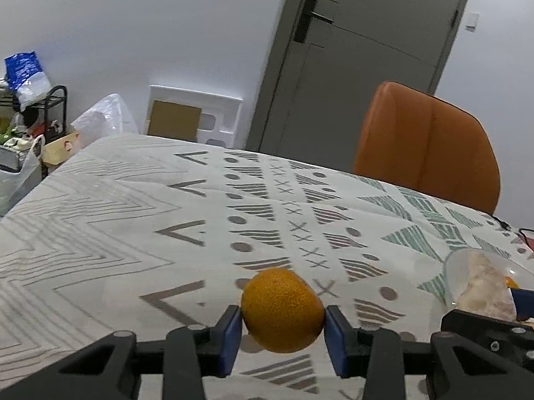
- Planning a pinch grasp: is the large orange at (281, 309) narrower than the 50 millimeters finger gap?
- yes
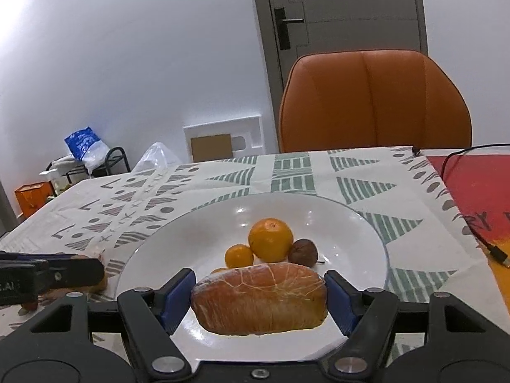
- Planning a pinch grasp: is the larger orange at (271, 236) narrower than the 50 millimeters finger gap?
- yes
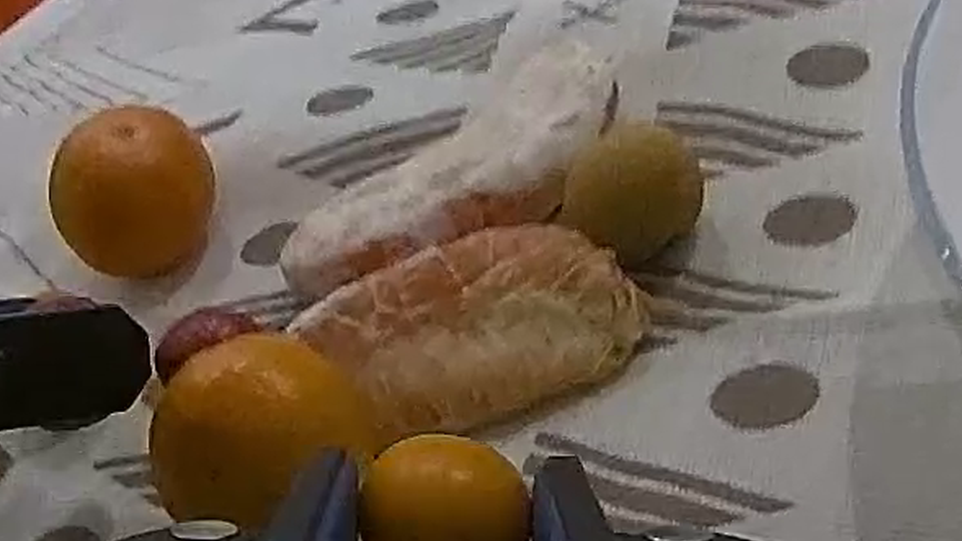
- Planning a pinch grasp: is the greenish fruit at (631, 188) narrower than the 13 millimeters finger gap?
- no
